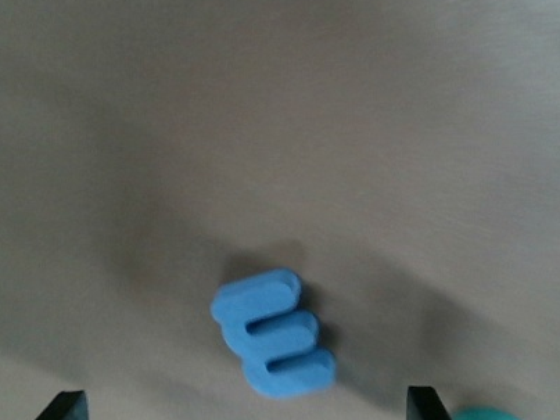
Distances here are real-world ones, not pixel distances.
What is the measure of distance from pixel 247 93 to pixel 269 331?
6.4 cm

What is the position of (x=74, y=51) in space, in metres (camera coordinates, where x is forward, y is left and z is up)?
(0.127, 0.049, 0.038)

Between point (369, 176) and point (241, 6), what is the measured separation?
0.162 ft

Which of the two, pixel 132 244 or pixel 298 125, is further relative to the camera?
pixel 132 244

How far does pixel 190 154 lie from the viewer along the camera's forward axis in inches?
5.28

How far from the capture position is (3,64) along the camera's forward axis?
130 millimetres

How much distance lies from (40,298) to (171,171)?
0.200 feet

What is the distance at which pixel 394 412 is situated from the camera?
16.1 centimetres

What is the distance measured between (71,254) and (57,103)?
43 millimetres

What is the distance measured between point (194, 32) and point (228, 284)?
0.07m

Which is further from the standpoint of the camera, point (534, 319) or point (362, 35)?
point (534, 319)

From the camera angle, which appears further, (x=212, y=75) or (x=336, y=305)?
(x=336, y=305)

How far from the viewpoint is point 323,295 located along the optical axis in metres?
0.15

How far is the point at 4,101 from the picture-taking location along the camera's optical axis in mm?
134

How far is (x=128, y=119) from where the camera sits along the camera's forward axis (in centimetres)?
13.2

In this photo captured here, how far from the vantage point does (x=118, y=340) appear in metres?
0.16

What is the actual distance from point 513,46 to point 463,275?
5.8cm

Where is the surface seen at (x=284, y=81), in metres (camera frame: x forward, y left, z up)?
(0.123, -0.001, 0.030)

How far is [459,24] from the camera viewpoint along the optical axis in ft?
0.37

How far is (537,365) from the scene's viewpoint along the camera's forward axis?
0.15m

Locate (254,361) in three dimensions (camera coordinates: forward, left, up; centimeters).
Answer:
(15.0, 0.7, -4.2)
